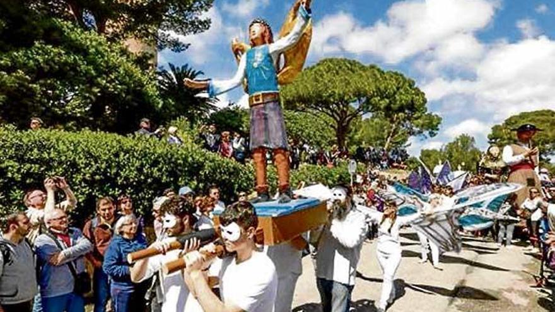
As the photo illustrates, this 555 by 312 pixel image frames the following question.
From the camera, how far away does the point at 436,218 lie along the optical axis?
21.0 feet

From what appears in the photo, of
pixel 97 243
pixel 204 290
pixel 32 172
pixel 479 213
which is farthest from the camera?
pixel 479 213

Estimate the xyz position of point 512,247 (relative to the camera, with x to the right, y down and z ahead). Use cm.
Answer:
(547, 213, 1066)

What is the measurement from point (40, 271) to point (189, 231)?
85.3 inches

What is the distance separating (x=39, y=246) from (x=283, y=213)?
8.17 ft

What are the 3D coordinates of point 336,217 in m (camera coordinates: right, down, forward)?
(0.59, 0.62, 4.61)

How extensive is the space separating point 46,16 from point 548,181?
14080mm

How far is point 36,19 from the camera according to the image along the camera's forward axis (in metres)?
10.7

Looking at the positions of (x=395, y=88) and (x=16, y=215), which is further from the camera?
(x=395, y=88)

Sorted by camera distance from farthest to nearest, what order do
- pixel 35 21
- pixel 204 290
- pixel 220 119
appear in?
1. pixel 220 119
2. pixel 35 21
3. pixel 204 290

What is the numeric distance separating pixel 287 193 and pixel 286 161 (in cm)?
32

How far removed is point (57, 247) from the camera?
4402 millimetres

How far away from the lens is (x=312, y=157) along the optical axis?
2472 centimetres

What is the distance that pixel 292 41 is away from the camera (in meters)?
4.38

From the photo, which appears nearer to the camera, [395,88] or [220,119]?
[220,119]

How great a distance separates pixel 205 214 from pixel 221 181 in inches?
180

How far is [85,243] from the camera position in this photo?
457cm

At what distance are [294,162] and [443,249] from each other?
1140 cm

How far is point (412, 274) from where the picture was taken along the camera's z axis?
803 centimetres

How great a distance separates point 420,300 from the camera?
21.4 feet

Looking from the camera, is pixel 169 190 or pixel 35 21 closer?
pixel 169 190

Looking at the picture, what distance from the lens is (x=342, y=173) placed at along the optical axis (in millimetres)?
20922

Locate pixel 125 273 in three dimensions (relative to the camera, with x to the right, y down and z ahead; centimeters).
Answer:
(-140, 109, 424)
